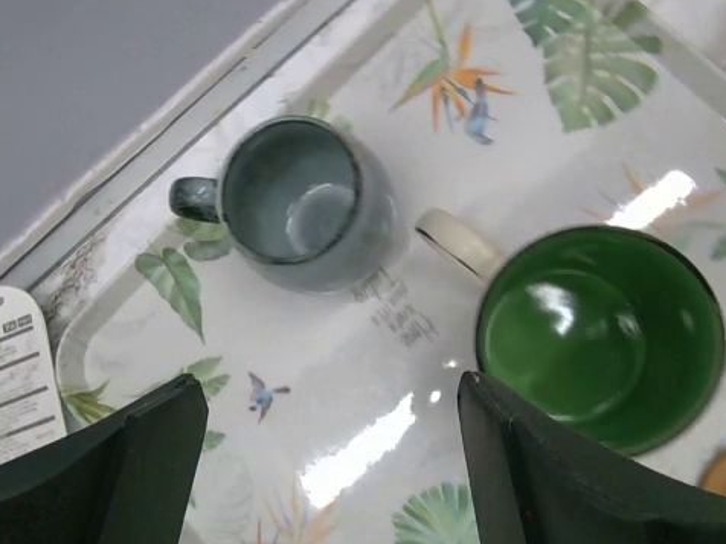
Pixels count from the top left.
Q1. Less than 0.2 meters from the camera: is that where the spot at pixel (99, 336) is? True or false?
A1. false

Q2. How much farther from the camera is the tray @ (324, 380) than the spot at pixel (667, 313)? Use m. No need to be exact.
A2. Looks like 0.10 meters.

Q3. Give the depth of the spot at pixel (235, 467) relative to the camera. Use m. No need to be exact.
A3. Approximately 0.39 meters.

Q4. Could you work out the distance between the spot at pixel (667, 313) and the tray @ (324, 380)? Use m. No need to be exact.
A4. Looks like 0.20 meters.

